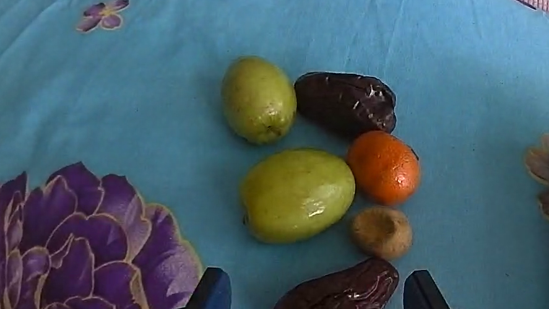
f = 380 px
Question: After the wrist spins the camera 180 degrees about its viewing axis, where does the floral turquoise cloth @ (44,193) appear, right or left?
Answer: Right.

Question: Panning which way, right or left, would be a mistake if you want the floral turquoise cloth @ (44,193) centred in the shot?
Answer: Right.

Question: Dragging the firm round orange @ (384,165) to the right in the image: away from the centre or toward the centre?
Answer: Away from the centre.

